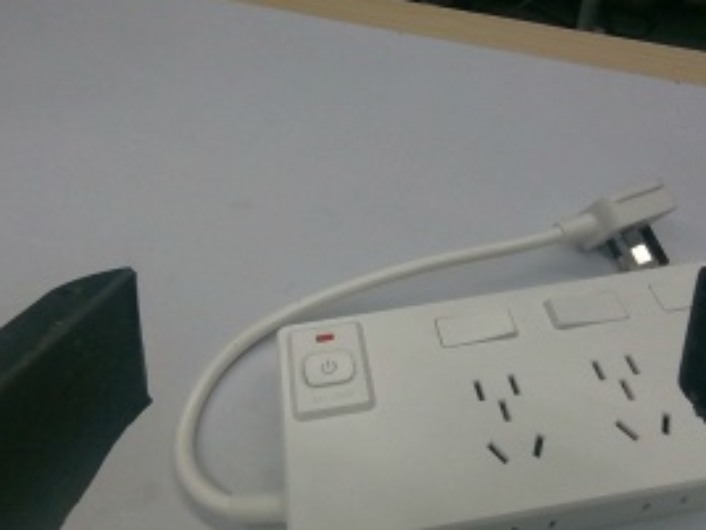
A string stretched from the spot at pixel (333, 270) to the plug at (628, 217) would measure 135 millimetres.
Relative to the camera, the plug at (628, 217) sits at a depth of 246 millimetres.
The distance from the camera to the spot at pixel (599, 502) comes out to 177 millimetres.
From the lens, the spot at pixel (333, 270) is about 281 millimetres away.
